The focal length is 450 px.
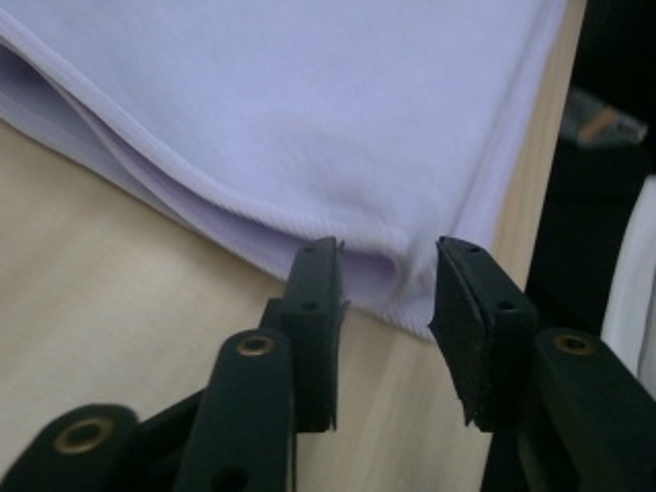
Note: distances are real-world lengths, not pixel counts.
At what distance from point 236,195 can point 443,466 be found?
0.12 metres

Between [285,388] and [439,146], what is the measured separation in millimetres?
153

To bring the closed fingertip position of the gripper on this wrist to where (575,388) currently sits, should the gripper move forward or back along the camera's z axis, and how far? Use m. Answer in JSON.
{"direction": "back", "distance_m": 0.054}

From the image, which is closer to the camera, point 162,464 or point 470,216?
point 162,464

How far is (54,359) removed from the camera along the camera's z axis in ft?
0.45

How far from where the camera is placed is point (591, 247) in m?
0.28

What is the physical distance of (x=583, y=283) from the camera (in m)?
0.26

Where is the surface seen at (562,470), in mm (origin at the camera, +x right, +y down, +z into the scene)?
(34, 33, 63)

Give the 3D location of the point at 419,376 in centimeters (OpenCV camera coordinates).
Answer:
(3.4, 4.9, 16.5)

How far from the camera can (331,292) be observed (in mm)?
82

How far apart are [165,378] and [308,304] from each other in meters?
0.09

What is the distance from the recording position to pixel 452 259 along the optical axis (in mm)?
93

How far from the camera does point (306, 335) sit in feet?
0.25

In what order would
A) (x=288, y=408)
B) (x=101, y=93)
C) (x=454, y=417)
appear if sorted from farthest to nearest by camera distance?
(x=454, y=417), (x=101, y=93), (x=288, y=408)

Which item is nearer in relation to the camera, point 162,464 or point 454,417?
point 162,464

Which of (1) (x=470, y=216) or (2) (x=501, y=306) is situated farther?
(1) (x=470, y=216)

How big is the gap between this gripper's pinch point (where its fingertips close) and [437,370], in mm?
77

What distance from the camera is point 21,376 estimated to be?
0.13 metres

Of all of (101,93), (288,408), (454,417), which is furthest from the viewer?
(454,417)

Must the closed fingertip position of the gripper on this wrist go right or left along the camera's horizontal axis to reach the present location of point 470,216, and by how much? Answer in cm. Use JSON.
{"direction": "right", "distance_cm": 4.8}

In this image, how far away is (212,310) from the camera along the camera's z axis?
0.16 m

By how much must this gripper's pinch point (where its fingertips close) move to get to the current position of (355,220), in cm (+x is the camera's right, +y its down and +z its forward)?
(-0.5, -1.5, 2.5)

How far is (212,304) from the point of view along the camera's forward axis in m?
0.16

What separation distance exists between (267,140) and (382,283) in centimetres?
6.8

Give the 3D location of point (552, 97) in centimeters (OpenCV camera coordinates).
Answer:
(13.9, -9.2, 26.9)

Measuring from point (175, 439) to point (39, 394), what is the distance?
94mm

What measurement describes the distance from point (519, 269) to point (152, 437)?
0.18 metres
